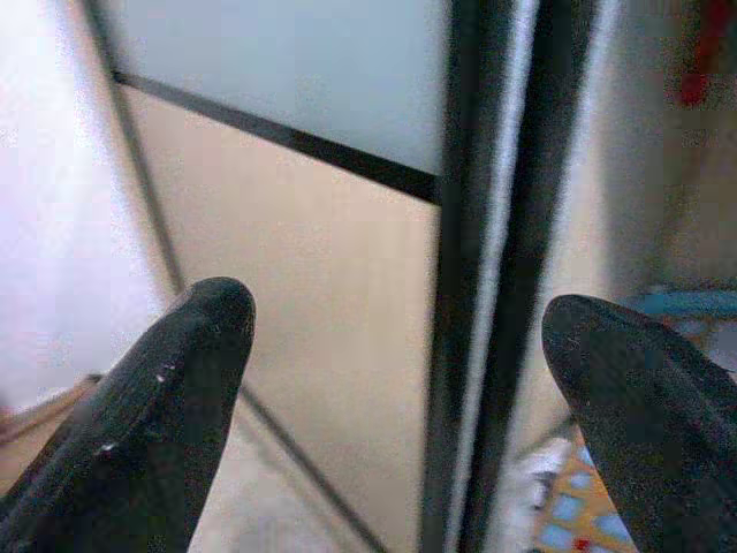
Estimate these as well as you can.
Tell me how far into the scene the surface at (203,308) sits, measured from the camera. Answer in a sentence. The surface at (203,308) sits 8.1 cm from the camera.
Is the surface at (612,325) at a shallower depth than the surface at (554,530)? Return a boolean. True
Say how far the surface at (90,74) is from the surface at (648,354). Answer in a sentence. The surface at (648,354) lies at a distance from the surface at (90,74) of about 100.5 cm.
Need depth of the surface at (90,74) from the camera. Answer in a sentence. Relative to the camera, the surface at (90,74) sits at a depth of 82.8 cm.
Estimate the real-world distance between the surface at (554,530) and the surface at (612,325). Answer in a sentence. The surface at (612,325) lies at a distance from the surface at (554,530) of about 55.5 cm.
